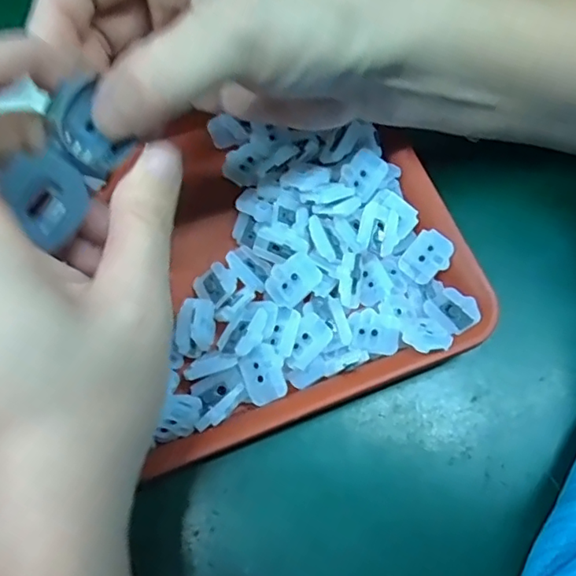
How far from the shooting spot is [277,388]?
0.683 ft

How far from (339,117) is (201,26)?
68 mm

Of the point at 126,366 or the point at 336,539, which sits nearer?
the point at 126,366

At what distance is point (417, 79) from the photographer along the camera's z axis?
192 millimetres

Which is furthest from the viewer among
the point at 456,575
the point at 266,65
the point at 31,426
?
the point at 456,575

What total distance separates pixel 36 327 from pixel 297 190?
128 millimetres

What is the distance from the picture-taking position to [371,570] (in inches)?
8.55

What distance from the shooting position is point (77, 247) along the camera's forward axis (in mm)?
186

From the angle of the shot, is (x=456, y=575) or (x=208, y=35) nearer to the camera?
(x=208, y=35)

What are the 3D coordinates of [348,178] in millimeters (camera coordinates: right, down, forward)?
(26, -48, 240)

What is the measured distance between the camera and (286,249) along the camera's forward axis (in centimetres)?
22.6

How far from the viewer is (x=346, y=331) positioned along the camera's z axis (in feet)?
0.725

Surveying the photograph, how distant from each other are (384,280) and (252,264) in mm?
55

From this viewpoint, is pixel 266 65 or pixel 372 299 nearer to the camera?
pixel 266 65

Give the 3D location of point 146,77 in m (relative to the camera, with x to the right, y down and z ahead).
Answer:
(-0.039, -0.058, 0.153)

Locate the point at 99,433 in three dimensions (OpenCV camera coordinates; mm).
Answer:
(-46, 36, 137)

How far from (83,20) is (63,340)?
0.343 ft

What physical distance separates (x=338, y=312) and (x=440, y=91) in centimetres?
9.1

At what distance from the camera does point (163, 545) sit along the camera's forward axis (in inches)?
8.15

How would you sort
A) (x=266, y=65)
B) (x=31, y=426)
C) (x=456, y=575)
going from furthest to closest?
(x=456, y=575) > (x=266, y=65) > (x=31, y=426)

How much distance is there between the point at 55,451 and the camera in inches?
5.17

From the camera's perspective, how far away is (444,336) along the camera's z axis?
21.1 cm

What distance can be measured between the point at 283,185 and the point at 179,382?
0.303ft
